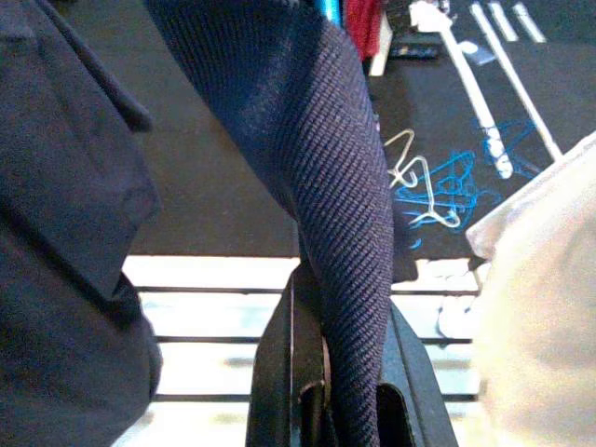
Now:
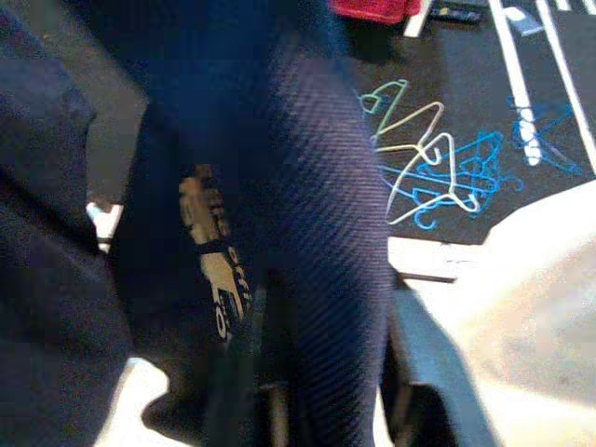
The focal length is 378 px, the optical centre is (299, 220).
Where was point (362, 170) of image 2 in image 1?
moved
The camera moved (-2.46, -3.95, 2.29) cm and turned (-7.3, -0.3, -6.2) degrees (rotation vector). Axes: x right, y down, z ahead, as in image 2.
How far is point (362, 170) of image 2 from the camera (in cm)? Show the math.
Match in image 1: it moved, so can't triangulate
Estimated depth ≈ 6.7 cm
